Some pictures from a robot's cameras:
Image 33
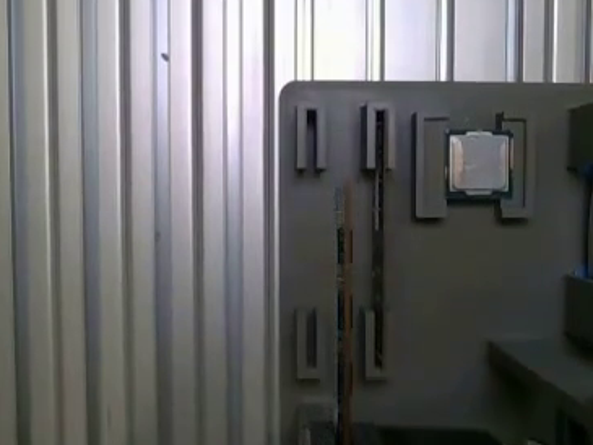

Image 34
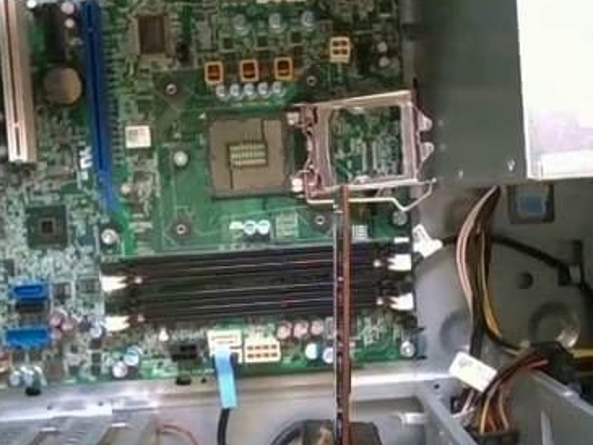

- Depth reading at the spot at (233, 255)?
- Depth: 0.343m.
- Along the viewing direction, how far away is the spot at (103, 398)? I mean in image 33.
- 0.355m.
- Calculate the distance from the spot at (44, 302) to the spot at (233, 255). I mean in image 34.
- I'd say 0.103m.
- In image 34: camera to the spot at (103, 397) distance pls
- Its depth is about 0.356m.
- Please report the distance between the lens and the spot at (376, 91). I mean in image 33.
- The spot at (376, 91) sits about 0.352m away.
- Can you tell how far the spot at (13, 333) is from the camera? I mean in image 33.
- 0.352m, roughly.
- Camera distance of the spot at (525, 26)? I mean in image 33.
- Looks like 0.358m.
